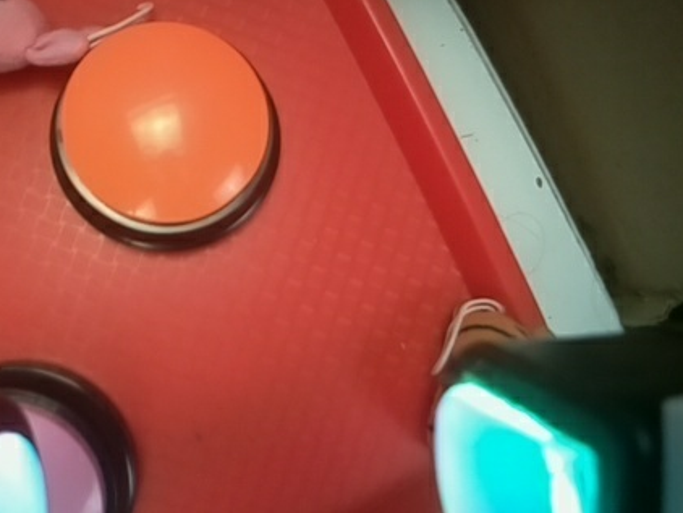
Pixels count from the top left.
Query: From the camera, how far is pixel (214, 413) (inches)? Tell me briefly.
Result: In this image, the depth of pixel (214, 413) is roughly 8.0 inches.
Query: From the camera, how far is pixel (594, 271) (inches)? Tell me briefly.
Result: In this image, the depth of pixel (594, 271) is roughly 10.1 inches.
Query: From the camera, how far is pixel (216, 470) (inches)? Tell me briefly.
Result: In this image, the depth of pixel (216, 470) is roughly 7.9 inches.
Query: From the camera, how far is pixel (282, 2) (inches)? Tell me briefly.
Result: In this image, the depth of pixel (282, 2) is roughly 8.6 inches.
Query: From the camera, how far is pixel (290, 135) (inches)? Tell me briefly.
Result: In this image, the depth of pixel (290, 135) is roughly 8.5 inches.
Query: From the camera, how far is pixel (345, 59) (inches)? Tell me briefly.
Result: In this image, the depth of pixel (345, 59) is roughly 8.9 inches.
